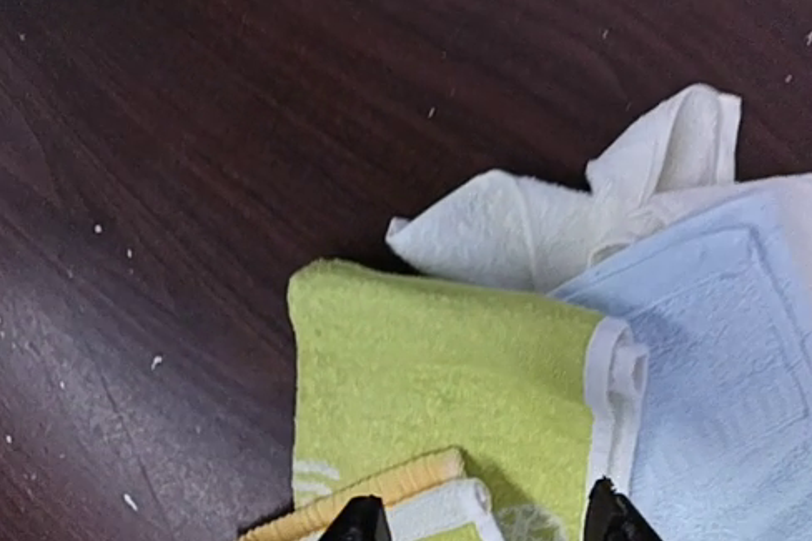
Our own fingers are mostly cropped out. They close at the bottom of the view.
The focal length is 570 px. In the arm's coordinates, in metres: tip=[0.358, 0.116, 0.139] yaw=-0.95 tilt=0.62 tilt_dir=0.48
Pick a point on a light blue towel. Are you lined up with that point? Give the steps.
Light blue towel: at (747, 478)
Where the gripper would land if lowered vertically: (462, 437)
Gap right in the image ~ 0.108 m
Gap up in the image ~ -0.027 m
Image right, in the arm's axes = (cos(yaw), sin(yaw)) = (cos(-0.95), sin(-0.95)) = (0.582, -0.813)
Image up, in the arm's axes = (-sin(yaw), cos(yaw)) = (0.813, 0.582)
Move = gap right * image right + gap up * image up = 0.108 * (0.582, -0.813) + (-0.027) * (0.813, 0.582) = (0.041, -0.104) m
Goal = tip + move = (0.358, 0.116) + (0.041, -0.104) = (0.399, 0.012) m
Distance to move = sqrt(0.041**2 + (-0.104)**2) = 0.112 m
Lined up (within 0.02 m)? 0.112 >= 0.02, so no
